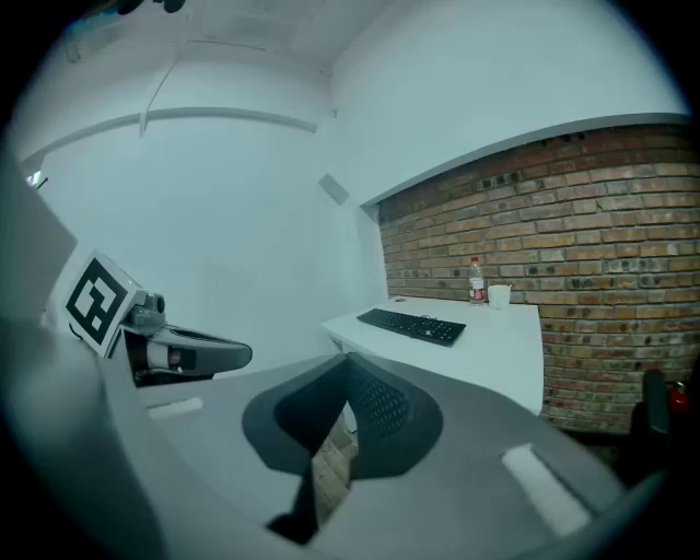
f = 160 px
Along the optical axis, the spot at pixel (326, 231) is offset behind the spot at pixel (252, 219) by 25.5 centimeters.
Seen from the camera, the spot at pixel (368, 159) lies at a depth of 92.1 centimeters.
Relative to the camera, the spot at pixel (452, 368) sits at a depth of 31.9 centimeters.
The depth of the spot at pixel (370, 254) is 112.6 centimeters.
A straight line from the spot at pixel (452, 368) to the spot at pixel (319, 336) would be 84.1 centimeters long.
